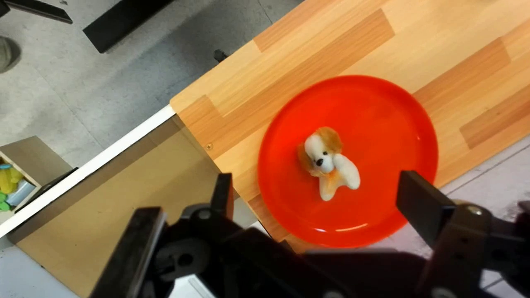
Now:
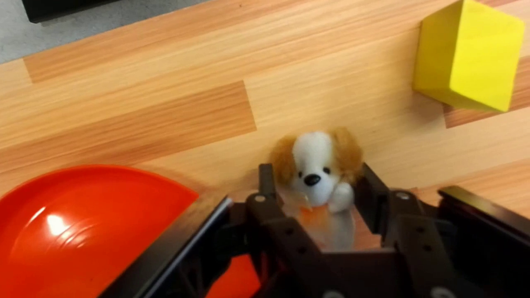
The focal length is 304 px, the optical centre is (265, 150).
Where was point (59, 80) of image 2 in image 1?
[276, 45]
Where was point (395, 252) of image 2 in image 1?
on the gripper
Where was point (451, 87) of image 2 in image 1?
out of view
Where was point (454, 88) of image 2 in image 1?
out of view
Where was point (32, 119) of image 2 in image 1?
[265, 74]
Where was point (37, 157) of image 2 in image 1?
[272, 96]
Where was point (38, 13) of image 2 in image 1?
[104, 42]
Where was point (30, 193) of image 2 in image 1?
[277, 116]
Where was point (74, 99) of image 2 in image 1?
[286, 54]
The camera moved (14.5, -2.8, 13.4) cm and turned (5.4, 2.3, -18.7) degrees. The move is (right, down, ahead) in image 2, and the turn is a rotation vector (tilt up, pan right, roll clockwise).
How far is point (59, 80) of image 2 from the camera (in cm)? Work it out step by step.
In image 1: (276, 45)
Lens distortion: small
With the camera's turn undone = (276, 45) rotated by (-5.4, -2.3, 18.7) degrees = (291, 83)
Shift in x = 291 - 59 = 232 px
Pixels from centre = 291 - 265 = 26 px
Depth = (focal length × move right - pixels from centre × move ahead) / shift = (304 × 14.5 - 26 × 13.4) / 232 = (4408 - 348.4) / 232 = 4059.6 / 232 = 17.5 cm
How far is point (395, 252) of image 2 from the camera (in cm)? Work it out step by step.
In image 1: it moves with the camera, so can't triangulate
Depth ≈ 9.7 cm
